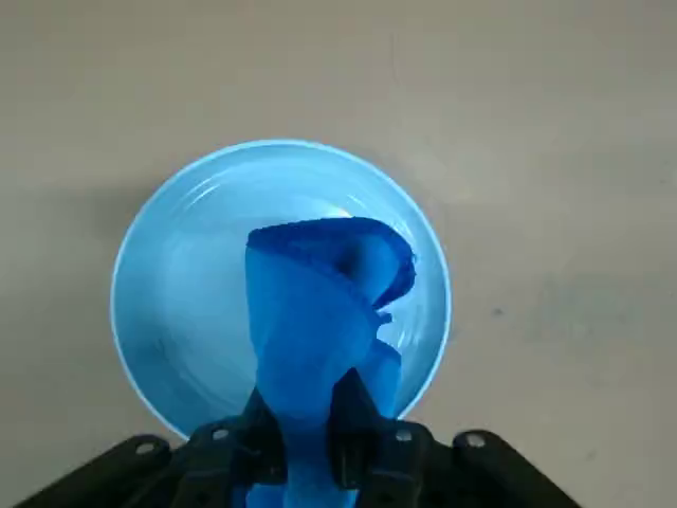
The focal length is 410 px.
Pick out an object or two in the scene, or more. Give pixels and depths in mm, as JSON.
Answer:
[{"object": "plate", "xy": [195, 285], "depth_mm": 251}]

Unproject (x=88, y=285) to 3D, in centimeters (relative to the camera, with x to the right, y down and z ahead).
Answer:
(-15.7, 1.7, 25.1)

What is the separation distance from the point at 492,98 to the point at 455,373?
181 millimetres

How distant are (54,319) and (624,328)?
38.0cm

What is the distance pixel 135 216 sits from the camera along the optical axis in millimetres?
248

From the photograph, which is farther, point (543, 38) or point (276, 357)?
point (543, 38)

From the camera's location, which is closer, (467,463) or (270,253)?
(467,463)

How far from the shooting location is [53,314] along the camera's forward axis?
252 mm

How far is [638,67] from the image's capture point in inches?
10.27

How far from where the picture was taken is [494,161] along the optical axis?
0.859 ft

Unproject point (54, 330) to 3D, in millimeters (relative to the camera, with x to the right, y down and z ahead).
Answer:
(-179, 45, 253)

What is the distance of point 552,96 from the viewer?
0.259 meters

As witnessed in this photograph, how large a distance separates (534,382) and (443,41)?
0.771 ft

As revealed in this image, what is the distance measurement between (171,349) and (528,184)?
0.251m

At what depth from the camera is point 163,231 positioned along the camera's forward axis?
238 mm

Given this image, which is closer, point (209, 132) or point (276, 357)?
point (276, 357)

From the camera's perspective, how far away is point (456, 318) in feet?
0.901

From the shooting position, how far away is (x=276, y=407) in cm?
11.8
